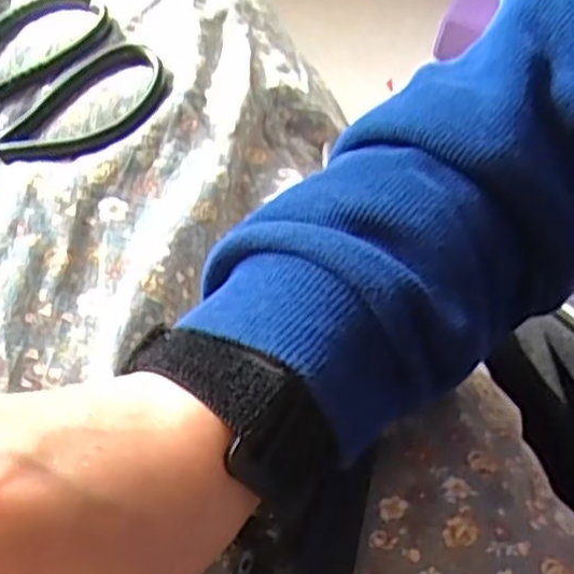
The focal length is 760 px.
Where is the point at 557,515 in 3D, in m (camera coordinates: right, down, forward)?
(0.104, 0.090, 0.305)

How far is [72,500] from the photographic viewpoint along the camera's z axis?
0.543 ft

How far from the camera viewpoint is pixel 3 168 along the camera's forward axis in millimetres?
348

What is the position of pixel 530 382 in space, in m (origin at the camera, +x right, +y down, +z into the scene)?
(0.138, 0.058, 0.462)

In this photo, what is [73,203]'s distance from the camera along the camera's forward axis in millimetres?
331

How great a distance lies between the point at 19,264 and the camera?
31.1cm

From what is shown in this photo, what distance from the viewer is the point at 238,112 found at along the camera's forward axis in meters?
0.382

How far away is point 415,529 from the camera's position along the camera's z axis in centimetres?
26.8

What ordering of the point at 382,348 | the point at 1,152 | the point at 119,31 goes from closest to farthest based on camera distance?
the point at 382,348, the point at 1,152, the point at 119,31

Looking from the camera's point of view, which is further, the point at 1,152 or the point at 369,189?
the point at 1,152

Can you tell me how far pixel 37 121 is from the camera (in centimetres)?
36.5

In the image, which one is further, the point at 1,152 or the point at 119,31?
the point at 119,31

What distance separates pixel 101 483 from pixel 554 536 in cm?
18.9

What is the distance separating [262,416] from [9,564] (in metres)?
0.076

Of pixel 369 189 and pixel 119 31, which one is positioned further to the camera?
pixel 119 31

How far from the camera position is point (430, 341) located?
23.9 centimetres

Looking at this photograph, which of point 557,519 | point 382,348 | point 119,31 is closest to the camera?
point 382,348

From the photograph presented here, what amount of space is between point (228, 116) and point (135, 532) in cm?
24.5

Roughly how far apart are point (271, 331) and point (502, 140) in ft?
0.307

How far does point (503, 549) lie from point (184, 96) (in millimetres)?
242

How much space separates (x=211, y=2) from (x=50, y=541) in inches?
13.10

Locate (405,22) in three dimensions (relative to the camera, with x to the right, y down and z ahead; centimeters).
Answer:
(20.2, -46.8, 150.3)

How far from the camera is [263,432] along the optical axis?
201 millimetres
